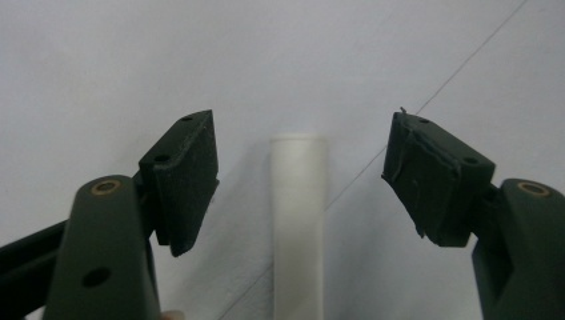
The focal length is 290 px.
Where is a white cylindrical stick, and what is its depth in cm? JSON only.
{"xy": [300, 220], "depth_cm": 11.4}
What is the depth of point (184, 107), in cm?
14.3
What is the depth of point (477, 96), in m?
0.14
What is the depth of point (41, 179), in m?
0.14
